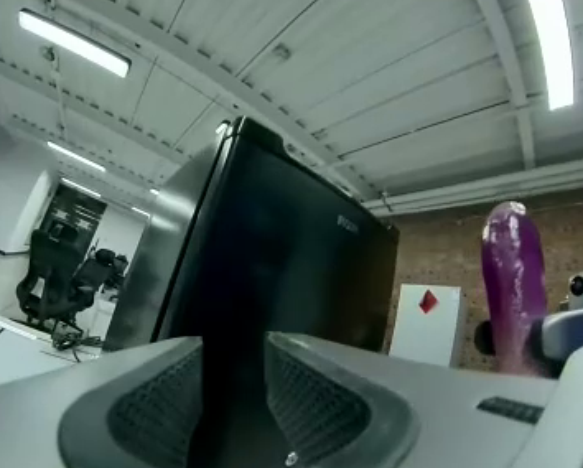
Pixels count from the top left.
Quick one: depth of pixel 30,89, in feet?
In this image, the depth of pixel 30,89 is roughly 6.4 feet.
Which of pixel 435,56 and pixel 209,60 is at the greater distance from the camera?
Looking at pixel 435,56 and pixel 209,60, the one further back is pixel 209,60.
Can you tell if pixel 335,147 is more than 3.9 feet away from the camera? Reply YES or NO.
YES
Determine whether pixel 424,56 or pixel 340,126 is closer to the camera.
Of pixel 424,56 and pixel 340,126, the camera is closer to pixel 424,56.
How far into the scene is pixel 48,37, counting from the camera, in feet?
Pixel 48,37 has a depth from the camera of 3.6 feet.
